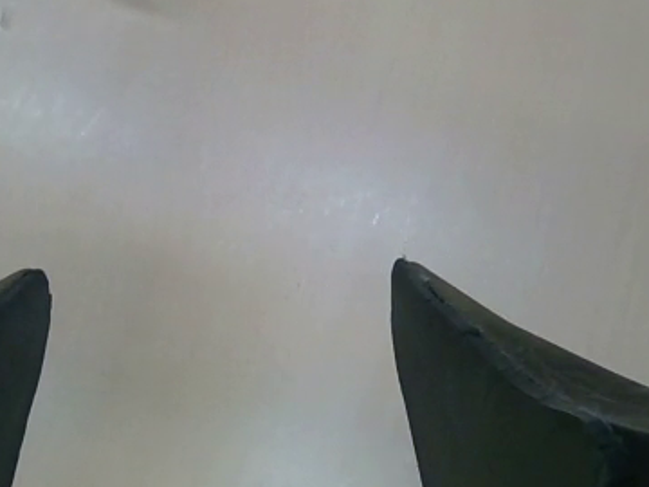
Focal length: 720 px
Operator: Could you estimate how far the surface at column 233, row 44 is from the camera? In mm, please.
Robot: 319 mm
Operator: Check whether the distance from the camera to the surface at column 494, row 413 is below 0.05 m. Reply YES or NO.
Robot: NO
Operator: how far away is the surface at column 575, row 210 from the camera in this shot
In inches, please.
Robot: 13.6 in
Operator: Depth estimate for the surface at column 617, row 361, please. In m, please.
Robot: 0.351 m
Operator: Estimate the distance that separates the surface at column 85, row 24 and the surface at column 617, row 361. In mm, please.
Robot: 291 mm
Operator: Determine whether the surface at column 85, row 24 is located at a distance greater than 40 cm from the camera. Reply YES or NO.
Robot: NO
